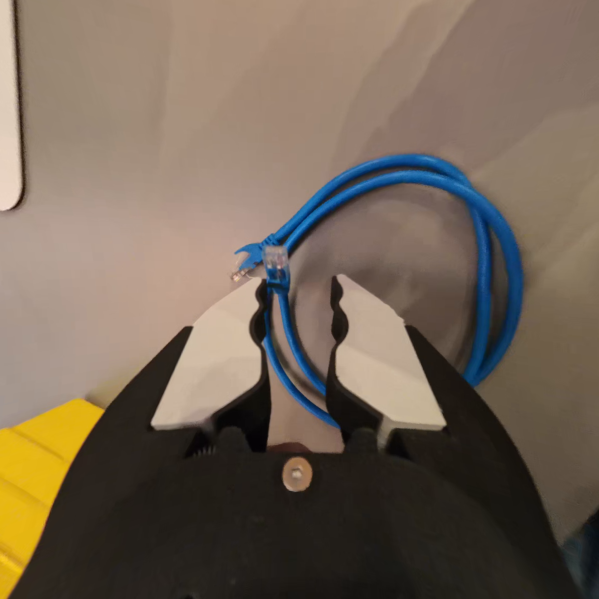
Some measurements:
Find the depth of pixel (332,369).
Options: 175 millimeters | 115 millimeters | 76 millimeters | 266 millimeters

76 millimeters

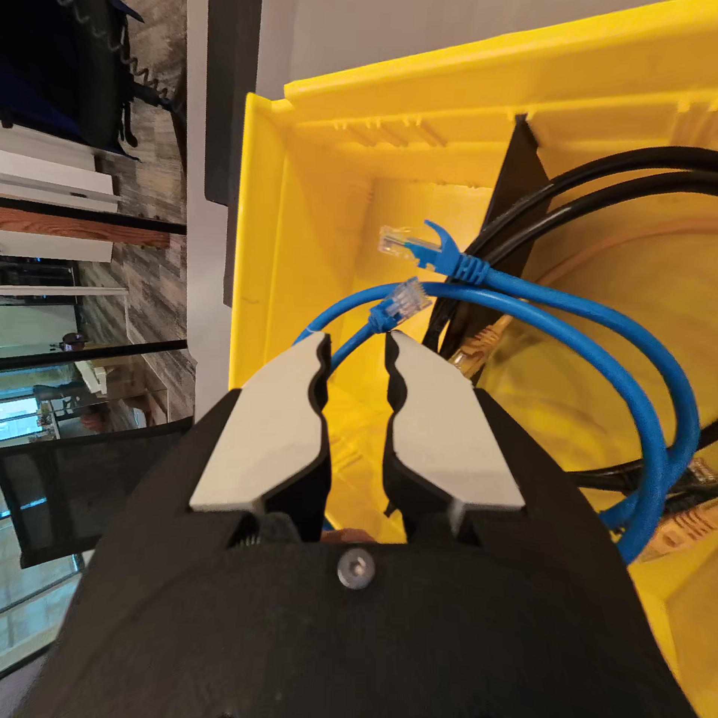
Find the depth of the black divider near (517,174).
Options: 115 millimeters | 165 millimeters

115 millimeters

